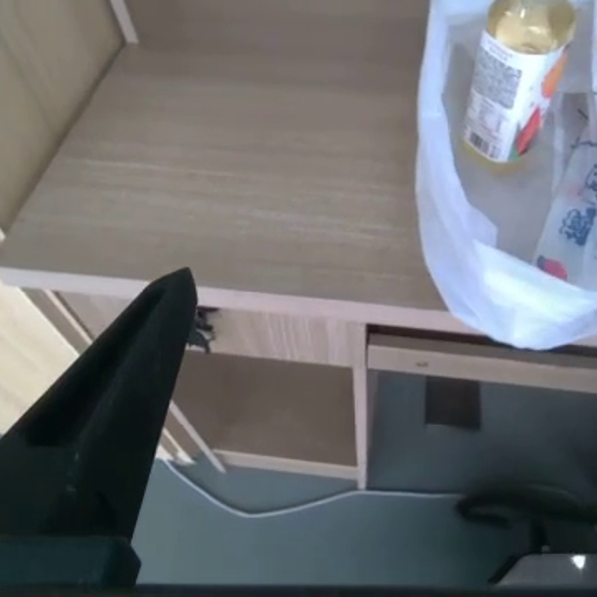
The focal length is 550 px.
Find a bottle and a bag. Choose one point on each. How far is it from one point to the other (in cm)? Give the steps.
Bottle: at (526, 38), depth ~ 39.9 cm
Bag: at (538, 232), depth ~ 45.9 cm
Offset in the image plane ~ 13.7 cm
Depth offset = 45.9 - 39.9 = 6.0 cm
Total distance = sqrt(offset in the image plane**2 + depth offset**2) = sqrt(13.7**2 + 6.0**2) = 15.0 cm
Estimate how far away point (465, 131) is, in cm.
50.3
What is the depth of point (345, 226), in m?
0.47
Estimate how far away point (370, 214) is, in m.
0.47
